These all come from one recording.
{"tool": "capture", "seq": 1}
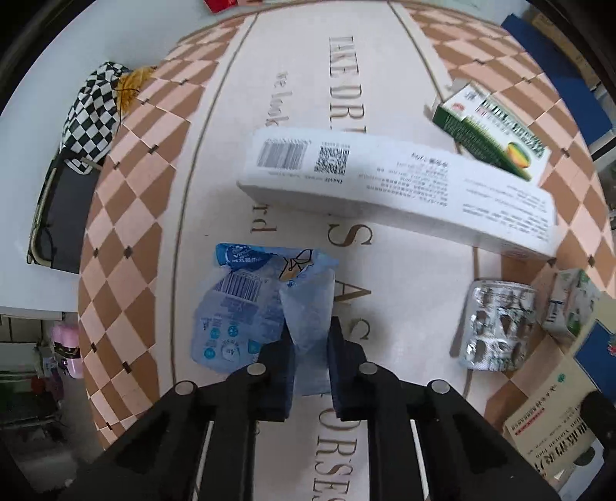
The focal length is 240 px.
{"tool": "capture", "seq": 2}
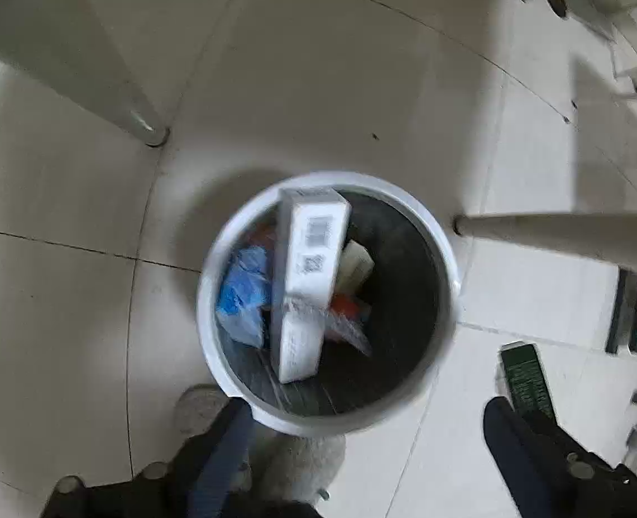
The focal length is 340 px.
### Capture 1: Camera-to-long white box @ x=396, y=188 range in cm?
10.8

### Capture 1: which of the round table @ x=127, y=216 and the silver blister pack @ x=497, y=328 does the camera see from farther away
round table

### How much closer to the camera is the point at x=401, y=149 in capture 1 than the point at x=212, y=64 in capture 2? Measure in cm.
37.4

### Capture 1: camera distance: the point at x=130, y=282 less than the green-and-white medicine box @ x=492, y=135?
No

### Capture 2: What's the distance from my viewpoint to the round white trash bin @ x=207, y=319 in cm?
28.4

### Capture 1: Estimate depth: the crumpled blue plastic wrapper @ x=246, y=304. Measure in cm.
13.0

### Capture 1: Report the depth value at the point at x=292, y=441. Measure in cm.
12.5

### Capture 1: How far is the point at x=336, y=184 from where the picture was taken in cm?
11.5

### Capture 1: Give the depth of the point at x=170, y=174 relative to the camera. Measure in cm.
17.7

